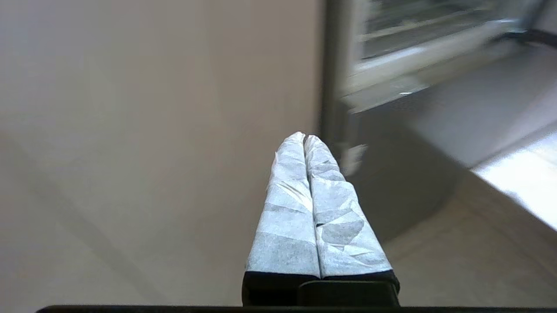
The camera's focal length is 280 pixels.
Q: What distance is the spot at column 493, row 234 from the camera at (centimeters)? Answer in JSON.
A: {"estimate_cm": 116.5}
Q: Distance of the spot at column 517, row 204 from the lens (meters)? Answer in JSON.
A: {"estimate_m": 1.230}
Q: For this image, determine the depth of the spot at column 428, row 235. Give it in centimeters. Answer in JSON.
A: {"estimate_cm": 117.1}
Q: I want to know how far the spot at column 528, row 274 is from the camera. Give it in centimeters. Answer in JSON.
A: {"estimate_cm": 104.9}
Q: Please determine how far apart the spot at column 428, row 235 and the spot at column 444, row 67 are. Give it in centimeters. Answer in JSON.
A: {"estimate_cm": 79.5}
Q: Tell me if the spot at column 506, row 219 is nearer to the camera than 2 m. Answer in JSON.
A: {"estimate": true}
